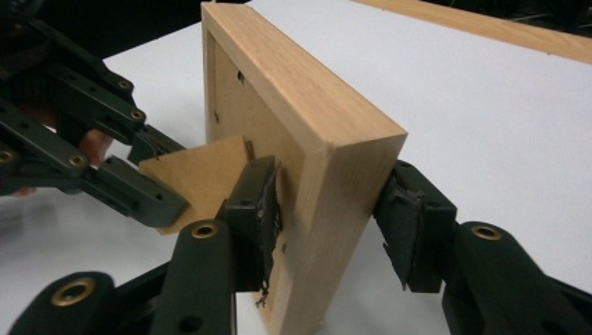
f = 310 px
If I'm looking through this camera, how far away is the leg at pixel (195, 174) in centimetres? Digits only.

14.6

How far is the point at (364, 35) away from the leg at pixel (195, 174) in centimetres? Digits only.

29.9

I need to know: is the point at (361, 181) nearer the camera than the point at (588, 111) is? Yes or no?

Yes.

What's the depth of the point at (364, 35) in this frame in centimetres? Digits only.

36.2

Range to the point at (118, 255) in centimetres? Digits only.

19.6

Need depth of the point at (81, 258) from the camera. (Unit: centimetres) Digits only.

19.9

